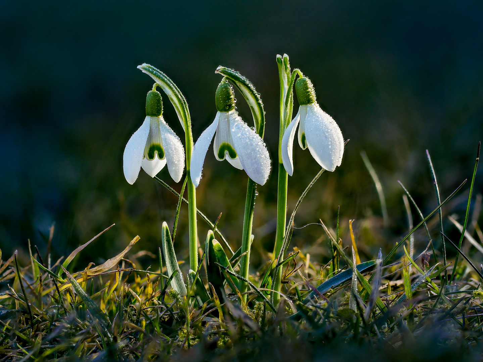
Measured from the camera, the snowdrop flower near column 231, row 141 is 17.5 cm away.
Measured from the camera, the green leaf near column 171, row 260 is 18.8 cm away.
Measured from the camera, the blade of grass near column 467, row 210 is 17.6 cm away.
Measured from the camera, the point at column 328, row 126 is 16.7 cm away.
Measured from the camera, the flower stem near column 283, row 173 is 17.9 cm away.
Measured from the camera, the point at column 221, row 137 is 17.6 cm away.
